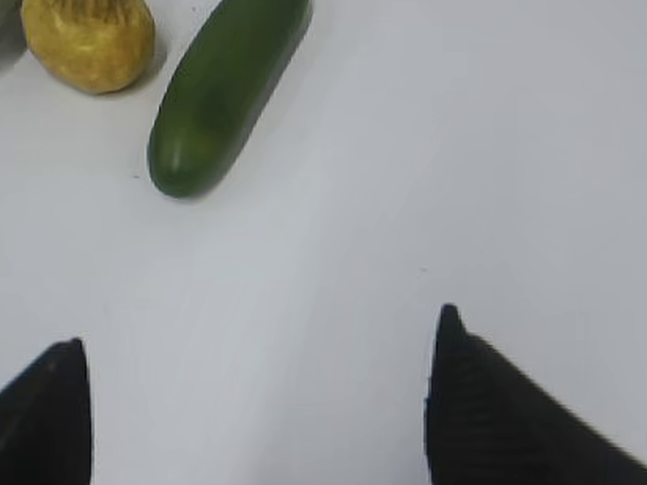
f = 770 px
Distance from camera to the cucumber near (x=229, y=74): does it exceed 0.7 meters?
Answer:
No
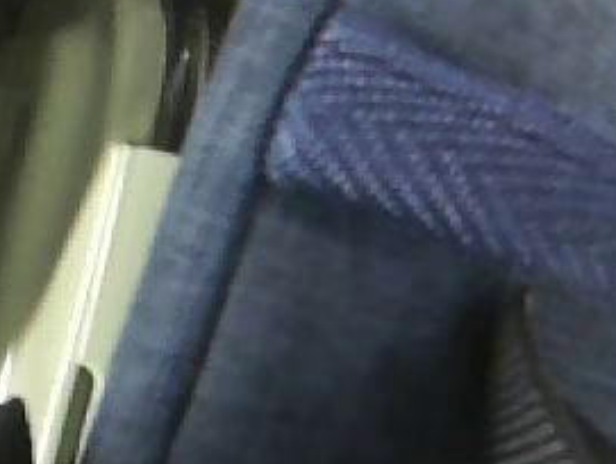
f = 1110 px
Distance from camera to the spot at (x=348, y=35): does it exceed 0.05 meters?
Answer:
Yes
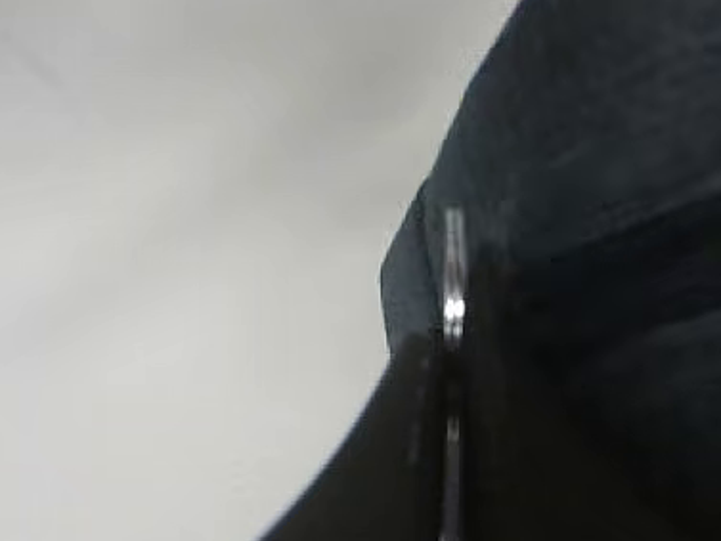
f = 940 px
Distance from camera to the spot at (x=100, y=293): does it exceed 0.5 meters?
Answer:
No
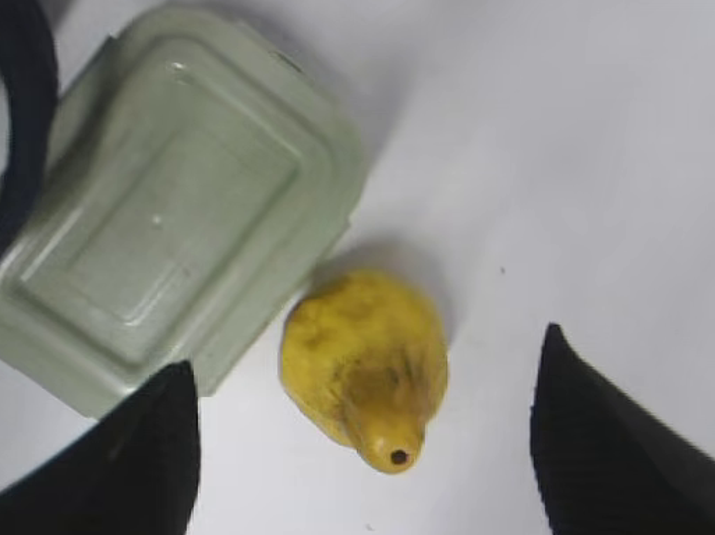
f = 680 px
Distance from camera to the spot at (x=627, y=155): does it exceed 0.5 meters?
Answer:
No
